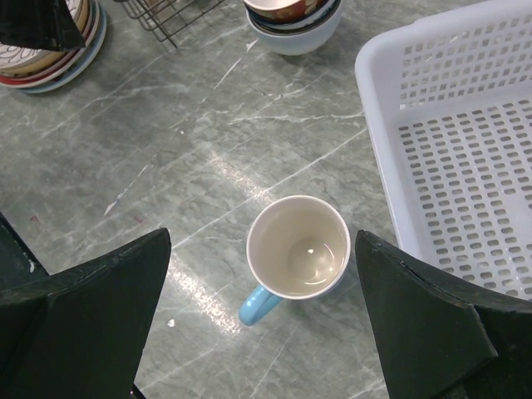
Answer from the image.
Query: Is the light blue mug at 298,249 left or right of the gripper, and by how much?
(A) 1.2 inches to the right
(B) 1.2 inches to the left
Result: A
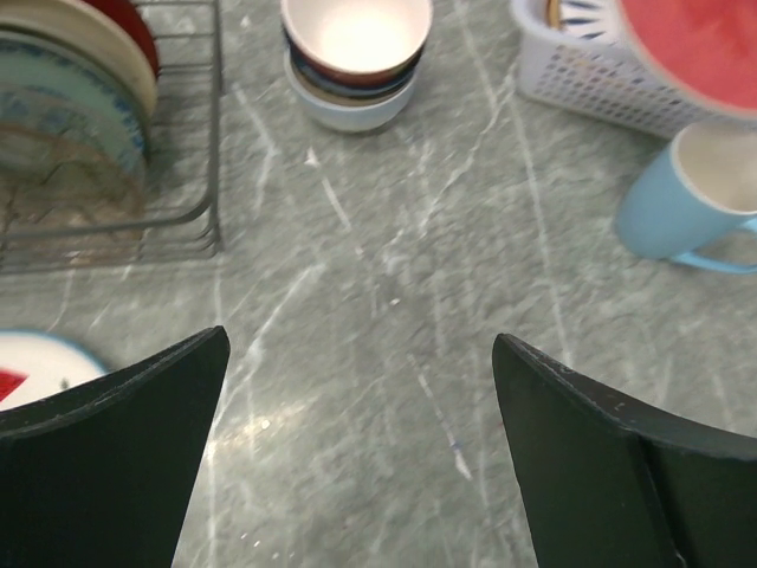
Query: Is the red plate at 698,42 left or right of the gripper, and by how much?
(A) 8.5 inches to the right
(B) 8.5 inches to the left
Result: A
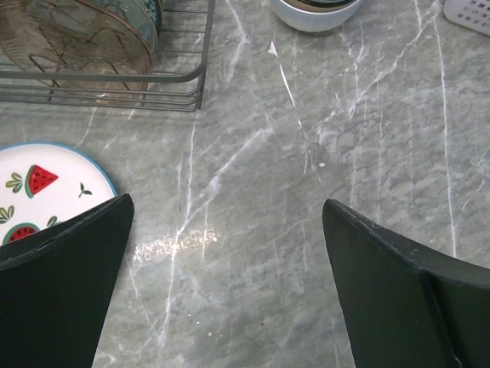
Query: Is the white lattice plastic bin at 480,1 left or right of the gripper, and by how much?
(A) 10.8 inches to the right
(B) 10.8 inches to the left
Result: A
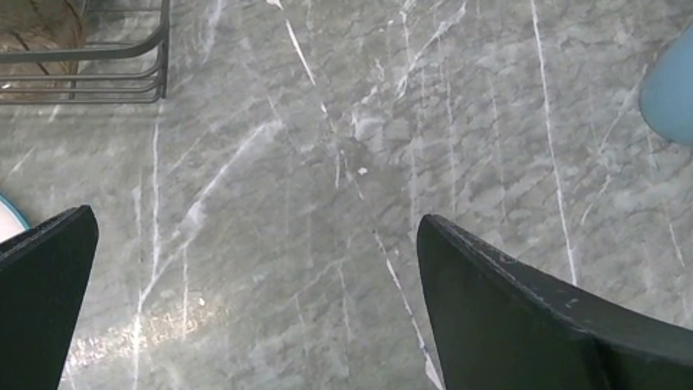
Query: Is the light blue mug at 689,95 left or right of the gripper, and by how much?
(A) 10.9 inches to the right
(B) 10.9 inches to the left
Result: A
